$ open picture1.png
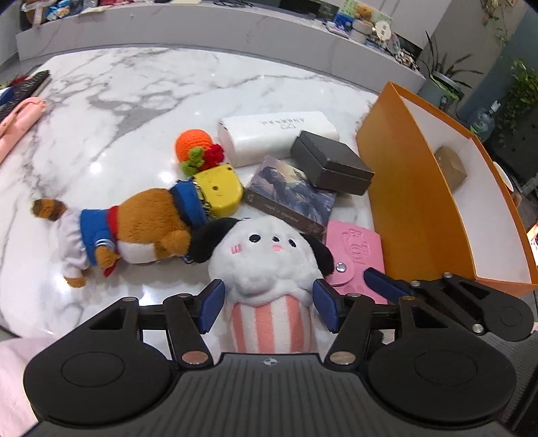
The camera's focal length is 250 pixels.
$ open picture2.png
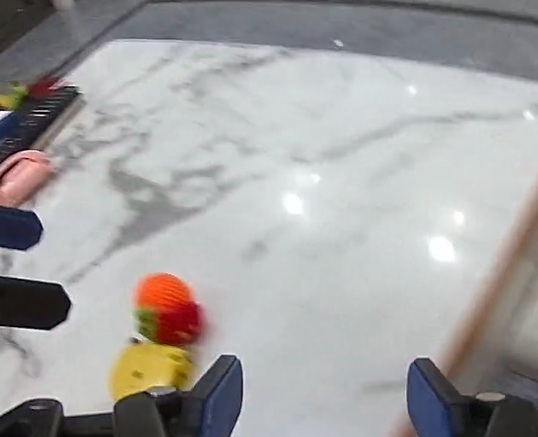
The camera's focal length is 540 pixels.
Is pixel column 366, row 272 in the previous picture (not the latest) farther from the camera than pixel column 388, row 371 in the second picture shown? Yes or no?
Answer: No
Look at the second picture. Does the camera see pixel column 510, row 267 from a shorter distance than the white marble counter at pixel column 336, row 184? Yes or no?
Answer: Yes
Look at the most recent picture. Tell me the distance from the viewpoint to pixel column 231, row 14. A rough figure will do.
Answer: 174 centimetres
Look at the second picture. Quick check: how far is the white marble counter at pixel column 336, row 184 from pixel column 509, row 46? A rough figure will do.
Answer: 100 centimetres
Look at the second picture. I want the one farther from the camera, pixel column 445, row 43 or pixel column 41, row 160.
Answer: Pixel column 445, row 43
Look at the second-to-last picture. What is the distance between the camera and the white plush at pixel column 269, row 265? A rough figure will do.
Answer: 13 centimetres
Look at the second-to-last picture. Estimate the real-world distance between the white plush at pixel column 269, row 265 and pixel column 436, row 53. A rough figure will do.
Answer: 215 centimetres
